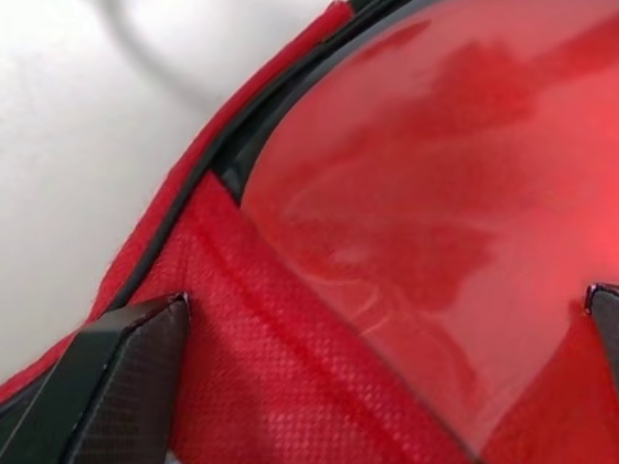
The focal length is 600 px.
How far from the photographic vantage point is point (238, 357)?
3.92 inches

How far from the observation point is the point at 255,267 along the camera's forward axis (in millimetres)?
106

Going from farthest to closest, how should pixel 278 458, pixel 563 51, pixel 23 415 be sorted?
pixel 563 51 > pixel 278 458 > pixel 23 415

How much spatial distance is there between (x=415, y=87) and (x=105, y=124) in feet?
0.228

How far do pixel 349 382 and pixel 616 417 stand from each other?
42 millimetres

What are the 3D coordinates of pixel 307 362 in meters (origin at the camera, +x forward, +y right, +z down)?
(0.097, 0.000, 0.021)

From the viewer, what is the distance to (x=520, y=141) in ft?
0.388

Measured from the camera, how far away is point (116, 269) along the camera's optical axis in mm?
108

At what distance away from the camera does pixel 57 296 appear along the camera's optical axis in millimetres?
118

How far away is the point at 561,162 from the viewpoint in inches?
4.57

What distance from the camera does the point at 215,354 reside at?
10.0cm

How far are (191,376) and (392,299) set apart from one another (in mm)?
36

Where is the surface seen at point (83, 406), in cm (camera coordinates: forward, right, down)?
(6.6, -2.5, 1.9)

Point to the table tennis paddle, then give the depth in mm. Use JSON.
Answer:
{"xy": [487, 232], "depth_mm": 110}

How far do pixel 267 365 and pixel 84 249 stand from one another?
0.163 ft

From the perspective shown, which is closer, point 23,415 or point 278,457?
point 23,415

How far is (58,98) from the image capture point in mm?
141

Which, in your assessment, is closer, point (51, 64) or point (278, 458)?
point (278, 458)
